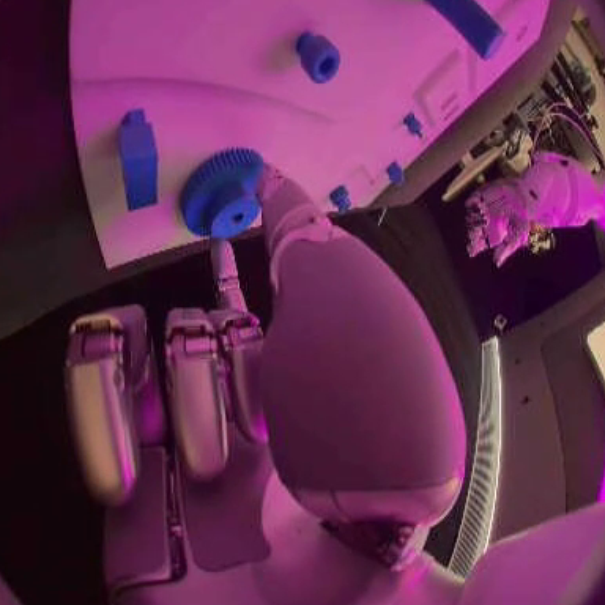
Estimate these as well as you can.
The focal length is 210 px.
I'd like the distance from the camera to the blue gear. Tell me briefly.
Looks like 10.5cm.
